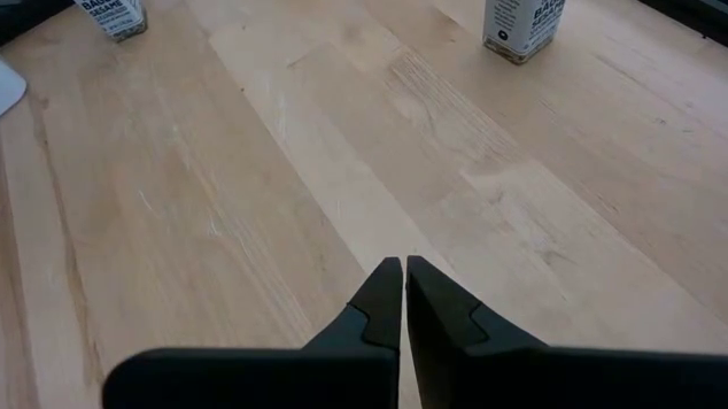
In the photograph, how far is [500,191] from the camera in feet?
0.818

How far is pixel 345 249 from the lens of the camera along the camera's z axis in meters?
0.254

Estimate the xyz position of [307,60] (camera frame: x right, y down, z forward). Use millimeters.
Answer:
(-52, -132, 341)

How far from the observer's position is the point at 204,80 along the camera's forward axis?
0.359 m

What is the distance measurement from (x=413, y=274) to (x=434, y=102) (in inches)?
8.96

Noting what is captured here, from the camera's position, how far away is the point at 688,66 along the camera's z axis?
259 mm

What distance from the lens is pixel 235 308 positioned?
252 mm

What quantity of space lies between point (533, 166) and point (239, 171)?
0.730 feet

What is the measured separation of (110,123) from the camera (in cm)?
36.1

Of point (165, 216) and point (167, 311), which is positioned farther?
point (165, 216)

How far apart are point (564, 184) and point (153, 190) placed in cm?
31.8

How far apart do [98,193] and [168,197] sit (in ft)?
0.241

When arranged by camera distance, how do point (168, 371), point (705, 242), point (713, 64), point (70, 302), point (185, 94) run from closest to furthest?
1. point (168, 371)
2. point (705, 242)
3. point (713, 64)
4. point (70, 302)
5. point (185, 94)

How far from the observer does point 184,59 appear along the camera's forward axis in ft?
1.243

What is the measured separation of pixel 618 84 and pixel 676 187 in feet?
0.283

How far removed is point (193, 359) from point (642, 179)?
27.8 cm

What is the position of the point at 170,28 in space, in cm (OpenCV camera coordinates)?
(-21.3, -19.4, 40.8)

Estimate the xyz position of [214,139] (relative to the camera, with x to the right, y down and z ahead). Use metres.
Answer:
(-0.130, -0.056, 0.323)

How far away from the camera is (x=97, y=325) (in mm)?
268

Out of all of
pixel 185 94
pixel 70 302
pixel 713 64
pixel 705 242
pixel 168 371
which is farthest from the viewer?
pixel 185 94

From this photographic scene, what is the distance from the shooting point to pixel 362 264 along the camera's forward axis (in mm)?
247

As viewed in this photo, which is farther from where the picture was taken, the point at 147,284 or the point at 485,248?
the point at 147,284

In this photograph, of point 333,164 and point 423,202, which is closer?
point 423,202
